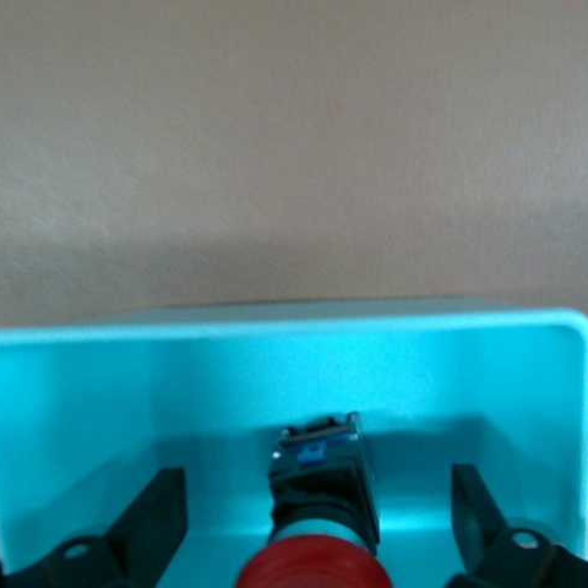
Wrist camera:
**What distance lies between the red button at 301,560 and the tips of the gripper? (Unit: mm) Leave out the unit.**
54

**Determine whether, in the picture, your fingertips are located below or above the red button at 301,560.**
above

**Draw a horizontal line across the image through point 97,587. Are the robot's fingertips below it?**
no

